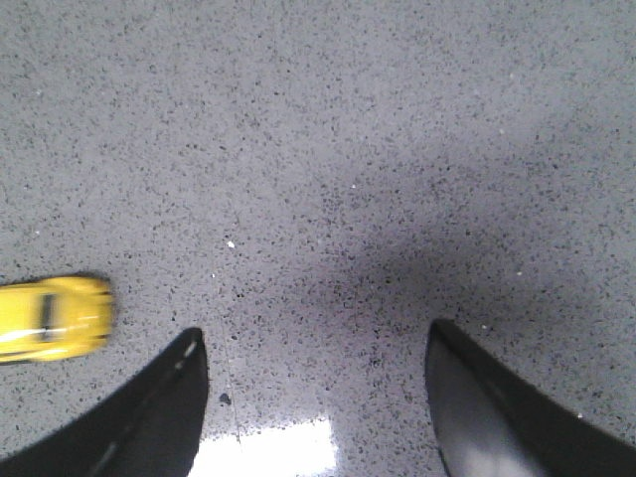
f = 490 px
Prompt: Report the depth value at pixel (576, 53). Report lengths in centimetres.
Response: Approximately 31.1cm

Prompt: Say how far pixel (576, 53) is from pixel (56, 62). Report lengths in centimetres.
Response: Approximately 34.0cm

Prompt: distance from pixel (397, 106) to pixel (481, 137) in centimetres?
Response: Approximately 5.5cm

